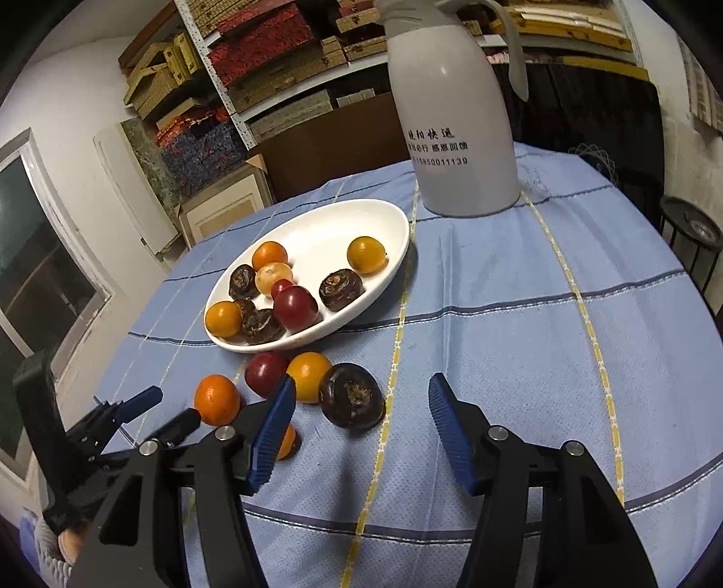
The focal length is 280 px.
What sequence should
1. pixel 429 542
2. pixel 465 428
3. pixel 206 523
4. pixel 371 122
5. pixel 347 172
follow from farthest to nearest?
pixel 347 172
pixel 371 122
pixel 429 542
pixel 465 428
pixel 206 523

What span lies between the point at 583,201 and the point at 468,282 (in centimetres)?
20.6

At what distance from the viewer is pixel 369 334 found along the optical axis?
0.237 meters

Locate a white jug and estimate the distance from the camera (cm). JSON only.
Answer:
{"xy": [454, 113], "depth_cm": 22.6}

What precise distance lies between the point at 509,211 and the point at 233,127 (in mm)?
1333

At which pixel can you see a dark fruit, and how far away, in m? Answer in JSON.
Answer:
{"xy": [351, 396], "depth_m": 0.169}

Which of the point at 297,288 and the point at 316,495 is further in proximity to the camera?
the point at 297,288

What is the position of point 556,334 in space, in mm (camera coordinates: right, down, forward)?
(141, 19, 167)

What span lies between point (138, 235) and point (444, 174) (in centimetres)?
153.0

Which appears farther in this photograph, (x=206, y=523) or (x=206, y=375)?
(x=206, y=375)

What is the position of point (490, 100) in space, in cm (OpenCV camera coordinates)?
(13.7, -22.3, 21.3)

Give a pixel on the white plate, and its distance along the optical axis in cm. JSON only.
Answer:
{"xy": [316, 235], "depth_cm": 38.3}

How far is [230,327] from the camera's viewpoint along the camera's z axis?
0.246m

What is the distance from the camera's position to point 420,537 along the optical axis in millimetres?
112

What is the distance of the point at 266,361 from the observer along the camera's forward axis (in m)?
0.204

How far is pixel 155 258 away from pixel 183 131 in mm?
721

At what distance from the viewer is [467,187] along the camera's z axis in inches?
11.15

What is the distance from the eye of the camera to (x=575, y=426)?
0.120 meters

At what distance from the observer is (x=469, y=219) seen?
12.11 inches

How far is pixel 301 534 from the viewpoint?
131 mm
